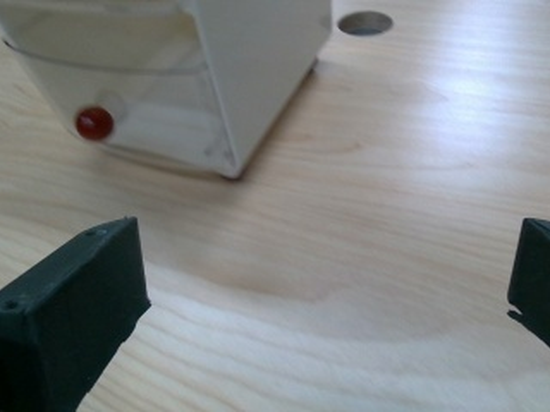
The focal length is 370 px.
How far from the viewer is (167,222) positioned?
0.215 metres

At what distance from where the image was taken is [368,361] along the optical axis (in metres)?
0.152

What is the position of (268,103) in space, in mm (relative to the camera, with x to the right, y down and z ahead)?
(-3, -64, 233)

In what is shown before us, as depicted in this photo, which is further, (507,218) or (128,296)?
(507,218)

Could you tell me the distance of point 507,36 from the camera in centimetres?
29.4

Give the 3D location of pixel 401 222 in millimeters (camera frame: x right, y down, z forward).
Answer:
(67, 9, 193)

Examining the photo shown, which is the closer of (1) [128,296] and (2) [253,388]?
(1) [128,296]

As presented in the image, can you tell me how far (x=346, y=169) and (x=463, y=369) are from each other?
122 mm

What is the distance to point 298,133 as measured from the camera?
0.249 meters

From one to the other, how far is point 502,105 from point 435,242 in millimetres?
127

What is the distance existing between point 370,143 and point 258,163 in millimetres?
72

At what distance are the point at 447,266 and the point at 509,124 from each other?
0.391ft

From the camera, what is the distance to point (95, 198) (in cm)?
23.4

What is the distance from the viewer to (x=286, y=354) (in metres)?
0.158

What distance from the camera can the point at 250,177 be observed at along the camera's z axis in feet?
0.750

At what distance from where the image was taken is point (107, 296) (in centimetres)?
7.3

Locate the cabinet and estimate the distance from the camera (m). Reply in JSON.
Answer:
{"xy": [258, 59], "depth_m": 0.212}

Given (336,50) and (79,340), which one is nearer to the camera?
(79,340)
